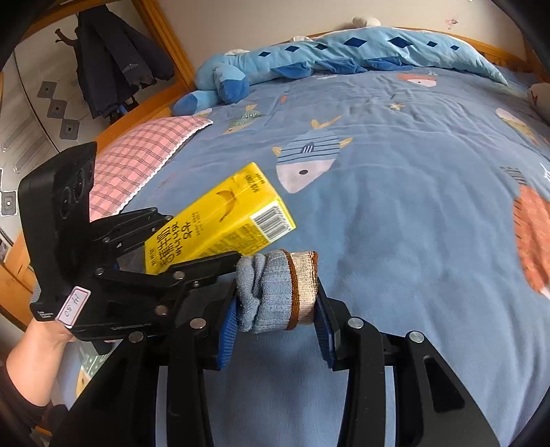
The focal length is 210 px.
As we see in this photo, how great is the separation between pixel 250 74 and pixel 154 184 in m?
0.64

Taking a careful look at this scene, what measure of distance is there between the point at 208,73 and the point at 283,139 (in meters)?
0.68

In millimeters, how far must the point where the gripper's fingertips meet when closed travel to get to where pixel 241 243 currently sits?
40

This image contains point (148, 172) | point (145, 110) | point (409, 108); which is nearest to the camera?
point (409, 108)

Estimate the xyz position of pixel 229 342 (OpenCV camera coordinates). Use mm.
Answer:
(-19, 47, 79)

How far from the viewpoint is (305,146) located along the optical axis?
299mm

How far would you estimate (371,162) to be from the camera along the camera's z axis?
0.22 meters

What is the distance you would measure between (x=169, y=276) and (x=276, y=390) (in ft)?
0.33

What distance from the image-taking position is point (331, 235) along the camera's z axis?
0.586ft

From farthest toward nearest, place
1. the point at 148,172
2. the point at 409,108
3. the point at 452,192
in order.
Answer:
the point at 148,172, the point at 409,108, the point at 452,192

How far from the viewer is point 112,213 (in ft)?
1.12

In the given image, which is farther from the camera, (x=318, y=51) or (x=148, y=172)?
(x=318, y=51)

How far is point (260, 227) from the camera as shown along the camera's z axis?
142mm

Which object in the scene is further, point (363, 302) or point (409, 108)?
point (409, 108)

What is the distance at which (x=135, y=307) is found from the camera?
3.74 inches

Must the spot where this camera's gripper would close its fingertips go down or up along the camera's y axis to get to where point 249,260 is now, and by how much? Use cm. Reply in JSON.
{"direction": "up", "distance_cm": 2.1}

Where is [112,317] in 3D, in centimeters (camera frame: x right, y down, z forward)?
(-9.2, 4.9, 8.6)

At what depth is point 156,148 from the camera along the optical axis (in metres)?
0.46

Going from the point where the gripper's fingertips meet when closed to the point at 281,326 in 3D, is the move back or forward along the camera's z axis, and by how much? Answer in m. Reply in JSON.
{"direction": "back", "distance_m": 0.032}

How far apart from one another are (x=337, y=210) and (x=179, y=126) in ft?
1.80

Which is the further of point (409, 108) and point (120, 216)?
point (409, 108)

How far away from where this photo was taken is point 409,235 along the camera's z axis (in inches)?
5.87

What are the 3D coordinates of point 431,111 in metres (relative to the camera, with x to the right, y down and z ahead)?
(0.299, -0.226, 0.267)

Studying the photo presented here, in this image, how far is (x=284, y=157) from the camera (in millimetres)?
292

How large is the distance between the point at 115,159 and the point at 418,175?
2.078 ft

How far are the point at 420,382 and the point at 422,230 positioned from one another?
13.9 centimetres

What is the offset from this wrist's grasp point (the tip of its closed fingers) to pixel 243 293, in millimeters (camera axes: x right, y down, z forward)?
(-16, -7, -31)
